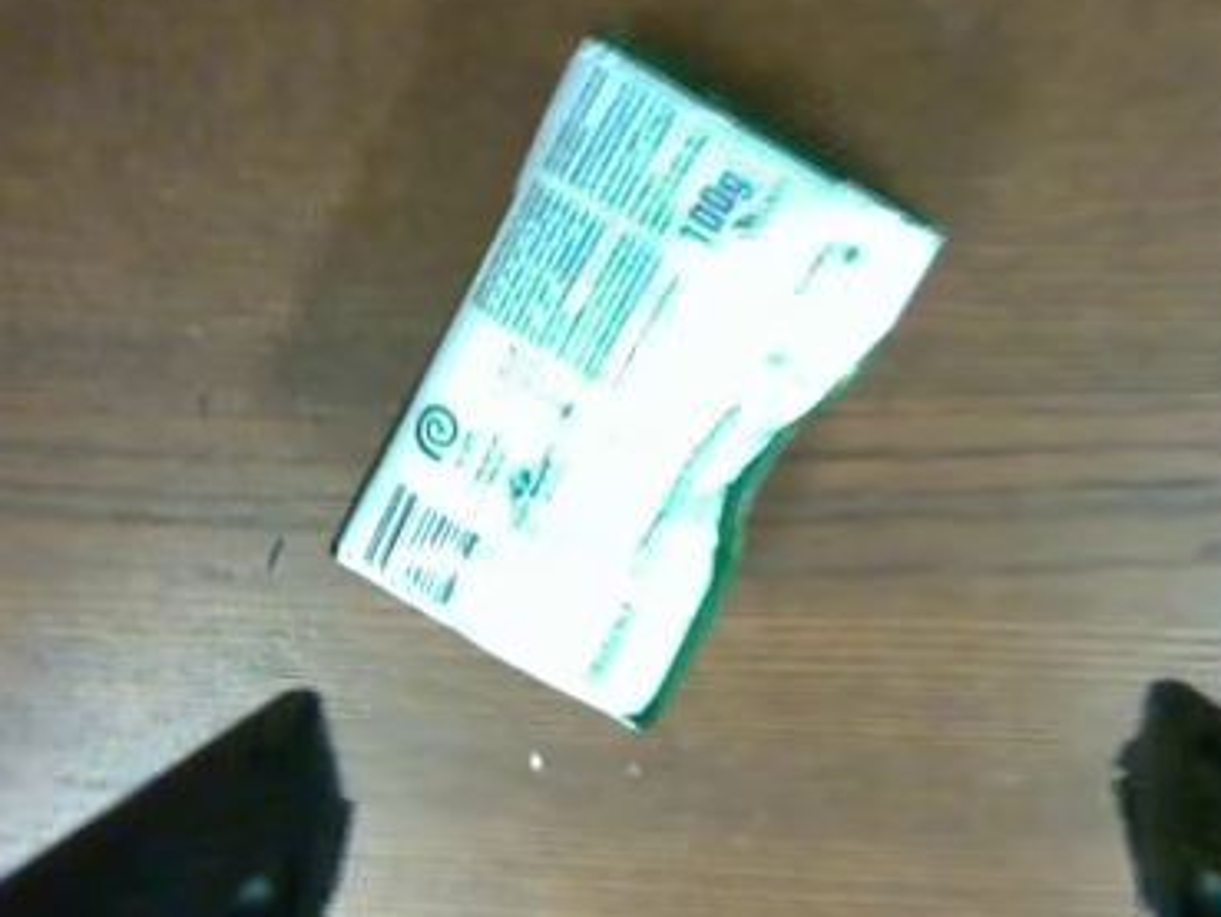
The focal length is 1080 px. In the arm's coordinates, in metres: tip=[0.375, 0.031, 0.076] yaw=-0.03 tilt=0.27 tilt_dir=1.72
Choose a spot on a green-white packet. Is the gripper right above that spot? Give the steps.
Green-white packet: at (699, 276)
Spot straight below the gripper: (766, 468)
Offset right in the image ≈ -0.008 m
Offset up in the image ≈ 0.036 m
Image right, in the arm's axes = (cos(yaw), sin(yaw)) = (cos(-0.03), sin(-0.03)) = (1.000, -0.030)
Image up, in the arm's axes = (-sin(yaw), cos(yaw)) = (0.030, 1.000)
Move = offset right × image right + offset up × image up = -0.008 × (1.000, -0.030) + 0.036 × (0.030, 1.000) = (-0.007, 0.036) m
Target = tip + move = (0.375, 0.031) + (-0.007, 0.036) = (0.368, 0.067) m
Length of the move = √((-0.007)² + 0.036²) = 0.037 m
Lined up (within 0.02 m)? 0.037 ≥ 0.02, so no
